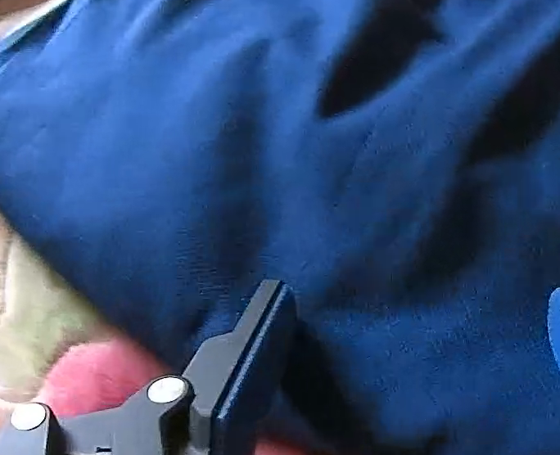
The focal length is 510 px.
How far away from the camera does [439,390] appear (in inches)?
4.29

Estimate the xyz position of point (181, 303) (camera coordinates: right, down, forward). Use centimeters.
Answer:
(-2.7, 2.0, 13.5)

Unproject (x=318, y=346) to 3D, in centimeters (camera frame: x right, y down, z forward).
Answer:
(0.8, 2.9, 12.2)

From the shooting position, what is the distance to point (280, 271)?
13.1 centimetres

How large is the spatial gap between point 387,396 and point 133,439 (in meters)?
0.062

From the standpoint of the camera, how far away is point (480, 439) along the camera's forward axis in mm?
102

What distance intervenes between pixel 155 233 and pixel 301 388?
5.6 centimetres

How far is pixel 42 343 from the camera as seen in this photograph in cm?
15.2

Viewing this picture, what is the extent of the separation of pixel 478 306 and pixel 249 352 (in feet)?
0.194

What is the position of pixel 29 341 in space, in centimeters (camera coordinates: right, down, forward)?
(-8.6, 3.9, 15.4)

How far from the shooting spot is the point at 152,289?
0.137 meters

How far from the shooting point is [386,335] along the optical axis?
11.9 centimetres

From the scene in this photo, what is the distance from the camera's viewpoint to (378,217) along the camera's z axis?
12.9 centimetres

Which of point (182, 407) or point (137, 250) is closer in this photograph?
point (182, 407)

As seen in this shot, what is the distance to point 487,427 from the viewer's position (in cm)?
10.2

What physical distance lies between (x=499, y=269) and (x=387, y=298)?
1.16 inches

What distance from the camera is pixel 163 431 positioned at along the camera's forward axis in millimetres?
75

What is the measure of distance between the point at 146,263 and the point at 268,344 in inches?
2.07
